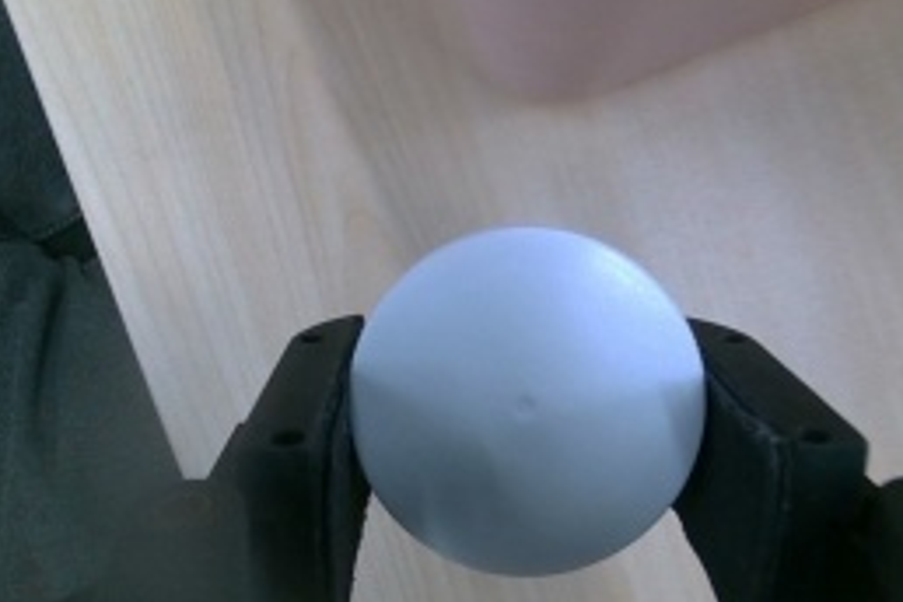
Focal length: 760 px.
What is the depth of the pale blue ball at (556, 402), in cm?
8.6
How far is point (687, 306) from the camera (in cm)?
19.9
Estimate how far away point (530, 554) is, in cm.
8.7
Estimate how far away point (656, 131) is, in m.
0.194
